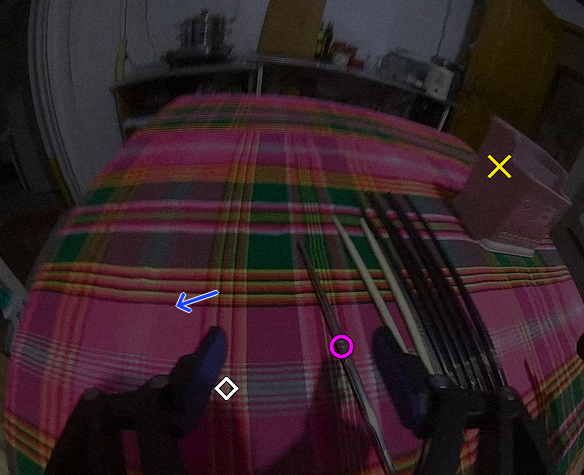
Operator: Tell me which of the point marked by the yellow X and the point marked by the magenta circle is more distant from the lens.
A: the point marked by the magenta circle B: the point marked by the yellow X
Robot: B
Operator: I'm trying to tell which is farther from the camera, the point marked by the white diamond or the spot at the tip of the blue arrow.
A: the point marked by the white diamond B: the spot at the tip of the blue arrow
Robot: B
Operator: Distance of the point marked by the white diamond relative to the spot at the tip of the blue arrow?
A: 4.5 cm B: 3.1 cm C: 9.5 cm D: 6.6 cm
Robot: D
